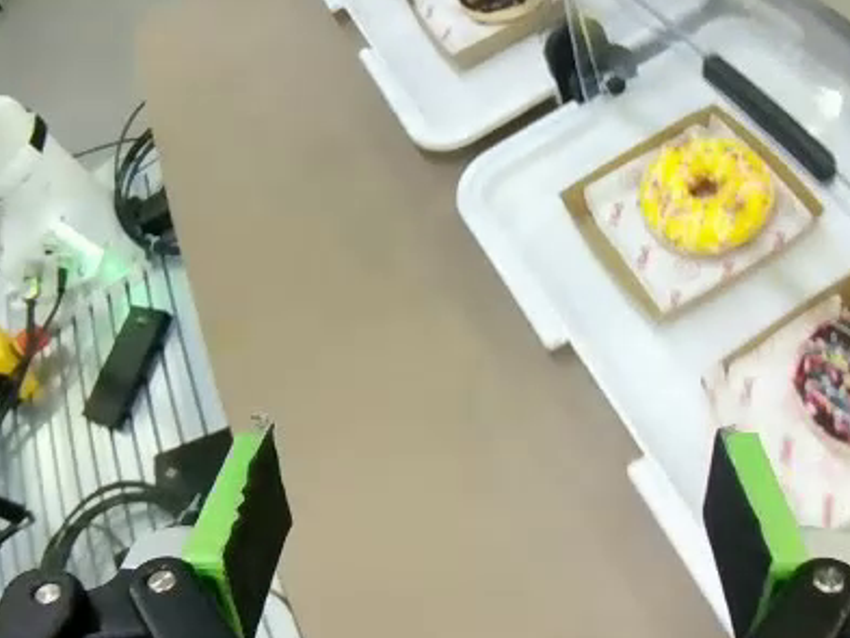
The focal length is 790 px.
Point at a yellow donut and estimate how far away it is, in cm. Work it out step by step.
Pixel: (706, 189)
Opposite edges: (639, 196), (773, 196)
Size in pixels = 773 − 639 = 134 px
Actual size ≈ 9.5 cm
Depth = focal length × actual size ÷ size in pixels = 790 × 9.5 ÷ 134 = 56.0 cm
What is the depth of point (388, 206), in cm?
65.9
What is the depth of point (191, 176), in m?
0.77
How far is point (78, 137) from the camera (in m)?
2.53
